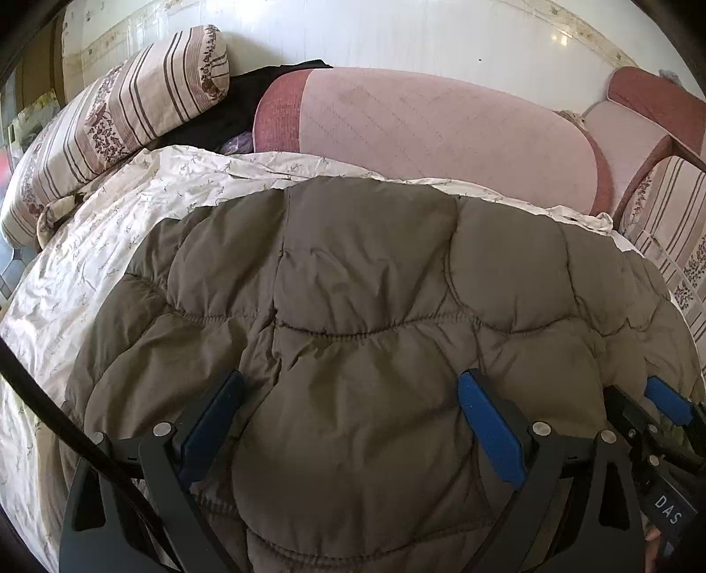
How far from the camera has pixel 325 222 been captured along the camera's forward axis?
5.31 inches

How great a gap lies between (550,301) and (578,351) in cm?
3.2

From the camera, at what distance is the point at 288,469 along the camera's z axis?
0.253 feet

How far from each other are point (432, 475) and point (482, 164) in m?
0.474

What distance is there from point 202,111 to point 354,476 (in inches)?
23.79

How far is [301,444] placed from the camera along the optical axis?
82 mm

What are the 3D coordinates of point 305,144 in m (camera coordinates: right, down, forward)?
(-0.077, -0.250, 0.398)

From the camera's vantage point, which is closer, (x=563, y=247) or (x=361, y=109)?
(x=563, y=247)

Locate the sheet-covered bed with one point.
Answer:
(102, 247)

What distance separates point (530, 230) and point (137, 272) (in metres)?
0.254

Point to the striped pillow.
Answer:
(110,115)

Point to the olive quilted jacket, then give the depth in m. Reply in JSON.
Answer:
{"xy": [366, 282], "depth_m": 0.120}

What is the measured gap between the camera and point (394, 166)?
40.9cm

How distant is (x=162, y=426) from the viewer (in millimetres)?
63

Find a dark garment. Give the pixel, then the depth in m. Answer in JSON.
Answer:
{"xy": [221, 119], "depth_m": 0.425}

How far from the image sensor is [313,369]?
0.098 m

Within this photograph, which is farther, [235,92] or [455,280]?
[235,92]

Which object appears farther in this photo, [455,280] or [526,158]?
[526,158]

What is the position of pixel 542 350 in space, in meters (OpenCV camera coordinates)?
(0.087, 0.026, 0.100)

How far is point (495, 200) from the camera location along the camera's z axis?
1.340 ft

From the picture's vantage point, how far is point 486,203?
0.495 feet
